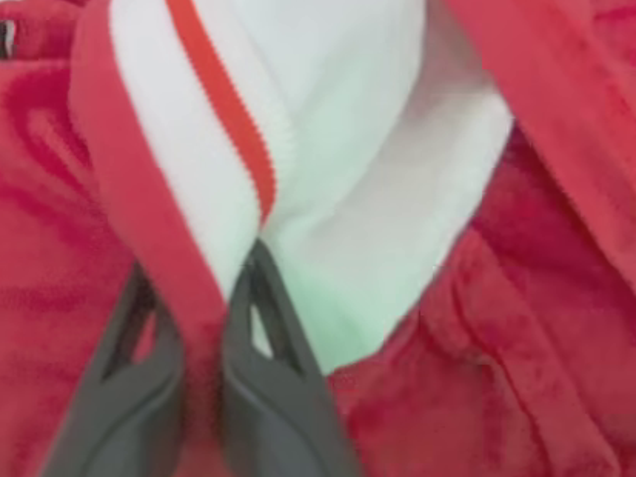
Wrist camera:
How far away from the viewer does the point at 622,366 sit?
18.8cm
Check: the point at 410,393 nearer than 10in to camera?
Yes
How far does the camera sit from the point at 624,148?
15.5cm
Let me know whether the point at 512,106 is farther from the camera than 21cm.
No
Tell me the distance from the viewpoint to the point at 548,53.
14.6cm
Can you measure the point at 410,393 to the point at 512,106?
6.7cm
